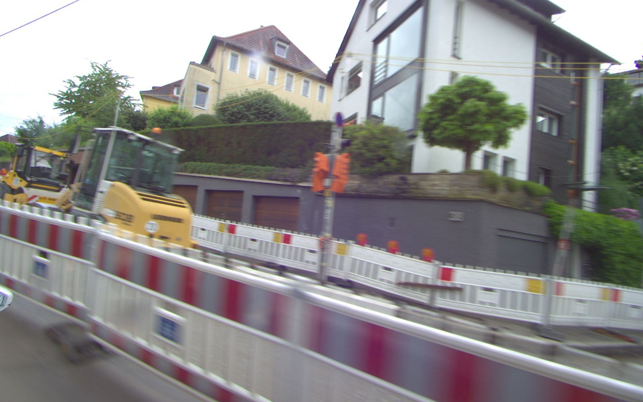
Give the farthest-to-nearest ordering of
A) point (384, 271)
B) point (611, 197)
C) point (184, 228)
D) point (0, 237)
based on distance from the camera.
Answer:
point (611, 197) > point (384, 271) > point (184, 228) > point (0, 237)

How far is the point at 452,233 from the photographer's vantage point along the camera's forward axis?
28.3 feet

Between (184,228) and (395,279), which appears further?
(395,279)

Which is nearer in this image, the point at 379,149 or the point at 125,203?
the point at 125,203

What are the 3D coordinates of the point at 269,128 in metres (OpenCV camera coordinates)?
(-2.02, -2.97, 12.51)

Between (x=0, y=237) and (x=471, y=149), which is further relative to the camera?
(x=471, y=149)

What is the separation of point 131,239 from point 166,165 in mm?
1876

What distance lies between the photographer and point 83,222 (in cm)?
607

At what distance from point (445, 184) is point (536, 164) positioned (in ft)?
25.1

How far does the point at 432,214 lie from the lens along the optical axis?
897cm

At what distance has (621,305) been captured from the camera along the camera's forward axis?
7.88m

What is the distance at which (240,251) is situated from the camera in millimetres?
10243

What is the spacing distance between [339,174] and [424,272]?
3098mm

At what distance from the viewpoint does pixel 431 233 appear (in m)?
8.91

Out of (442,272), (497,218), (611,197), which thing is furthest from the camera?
(611,197)

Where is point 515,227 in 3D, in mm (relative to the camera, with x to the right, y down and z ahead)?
(5201, 458, 8947)

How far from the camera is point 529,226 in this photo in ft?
30.5

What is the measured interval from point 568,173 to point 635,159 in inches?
270

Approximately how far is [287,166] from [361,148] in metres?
3.20

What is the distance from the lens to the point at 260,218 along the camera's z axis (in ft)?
40.2

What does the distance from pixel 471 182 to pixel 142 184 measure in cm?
777

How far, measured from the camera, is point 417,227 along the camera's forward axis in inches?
358

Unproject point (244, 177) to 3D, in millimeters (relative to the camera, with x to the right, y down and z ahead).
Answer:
(-3058, -1232, 12829)
